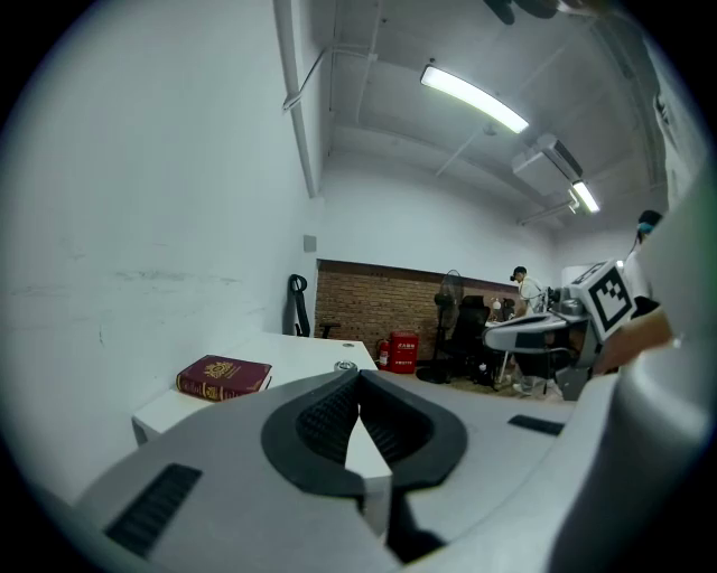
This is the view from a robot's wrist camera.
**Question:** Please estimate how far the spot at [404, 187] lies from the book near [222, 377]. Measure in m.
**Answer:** 2.85 m

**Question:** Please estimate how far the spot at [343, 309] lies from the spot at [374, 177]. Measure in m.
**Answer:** 1.99 m

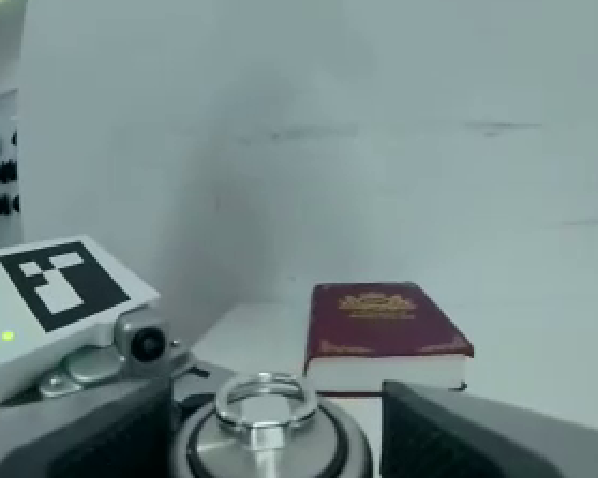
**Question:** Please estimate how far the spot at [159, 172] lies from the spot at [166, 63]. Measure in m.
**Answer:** 0.21 m

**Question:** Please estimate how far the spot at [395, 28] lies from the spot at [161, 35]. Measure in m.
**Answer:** 0.44 m

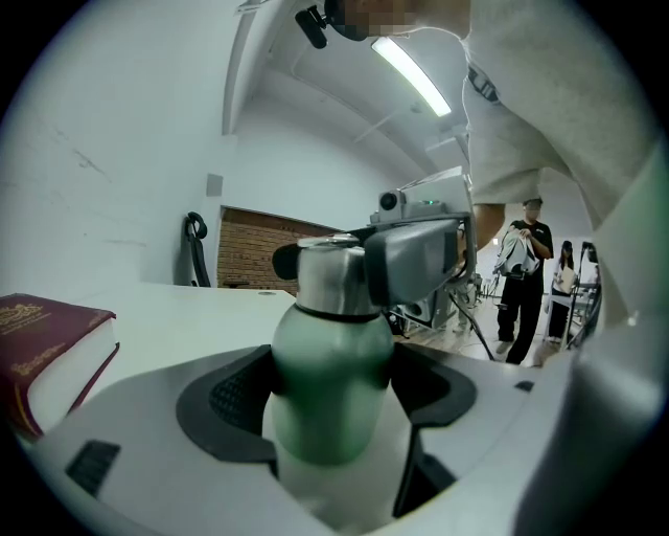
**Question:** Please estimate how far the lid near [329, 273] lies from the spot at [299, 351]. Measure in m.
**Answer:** 0.04 m

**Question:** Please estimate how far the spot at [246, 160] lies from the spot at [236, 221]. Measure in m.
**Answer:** 0.73 m

